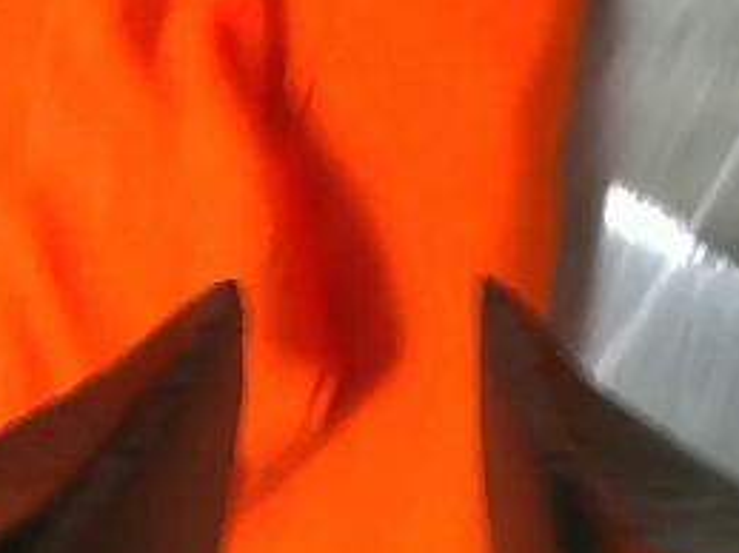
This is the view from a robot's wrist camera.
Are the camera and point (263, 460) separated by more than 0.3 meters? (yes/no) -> No
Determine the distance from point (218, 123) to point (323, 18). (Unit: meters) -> 0.028 meters
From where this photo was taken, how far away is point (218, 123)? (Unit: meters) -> 0.191 meters
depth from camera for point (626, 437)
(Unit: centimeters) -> 9.4 centimeters
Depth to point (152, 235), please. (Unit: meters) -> 0.210 meters
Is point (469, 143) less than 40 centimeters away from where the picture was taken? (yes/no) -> Yes
